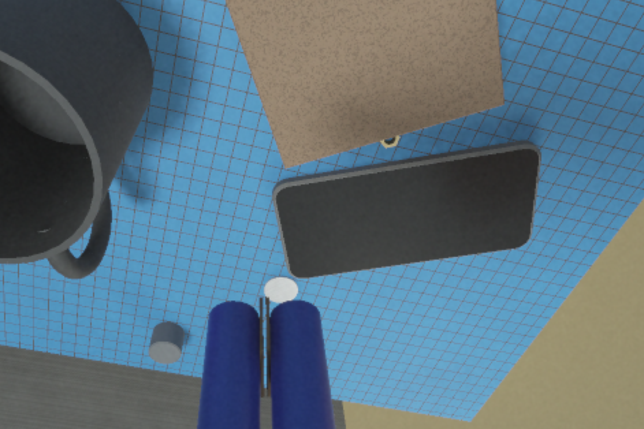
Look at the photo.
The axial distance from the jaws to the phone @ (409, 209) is 0.16 m.
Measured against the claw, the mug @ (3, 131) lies left.
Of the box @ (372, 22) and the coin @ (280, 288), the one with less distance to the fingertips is the box.
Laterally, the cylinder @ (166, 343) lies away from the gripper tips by 0.07 m left.
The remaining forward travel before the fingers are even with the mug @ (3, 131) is 0.15 m.
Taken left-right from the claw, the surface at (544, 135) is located 0.16 m right.
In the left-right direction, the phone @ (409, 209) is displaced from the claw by 0.09 m right.
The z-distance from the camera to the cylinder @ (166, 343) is 0.36 m.
